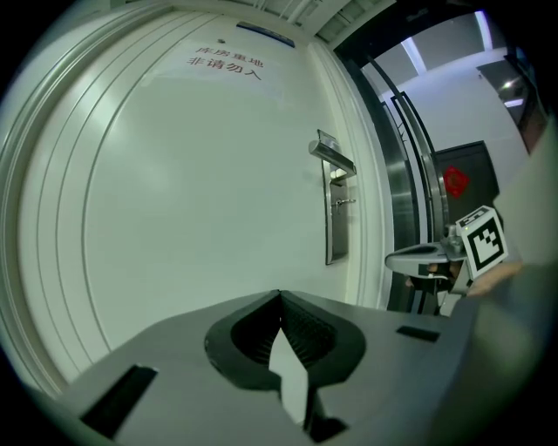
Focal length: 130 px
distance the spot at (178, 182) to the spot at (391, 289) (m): 0.740
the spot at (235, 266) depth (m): 0.183
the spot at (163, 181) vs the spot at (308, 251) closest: spot at (163, 181)
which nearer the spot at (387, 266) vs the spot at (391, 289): spot at (387, 266)
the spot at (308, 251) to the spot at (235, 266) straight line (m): 0.136
